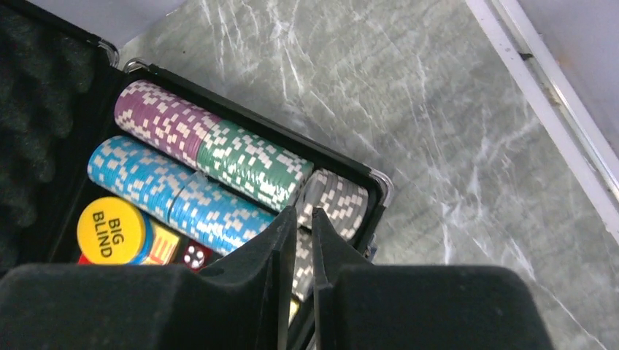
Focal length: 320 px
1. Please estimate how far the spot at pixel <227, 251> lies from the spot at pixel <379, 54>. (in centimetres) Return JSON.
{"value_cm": 17.5}
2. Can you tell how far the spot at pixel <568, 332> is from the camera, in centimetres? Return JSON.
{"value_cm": 21.7}
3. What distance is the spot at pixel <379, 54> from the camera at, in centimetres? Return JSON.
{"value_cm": 23.3}
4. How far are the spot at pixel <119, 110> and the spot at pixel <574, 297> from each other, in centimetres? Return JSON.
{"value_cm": 33.5}
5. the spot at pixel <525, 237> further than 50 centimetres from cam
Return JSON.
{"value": false}
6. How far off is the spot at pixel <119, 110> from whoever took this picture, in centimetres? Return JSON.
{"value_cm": 20.9}
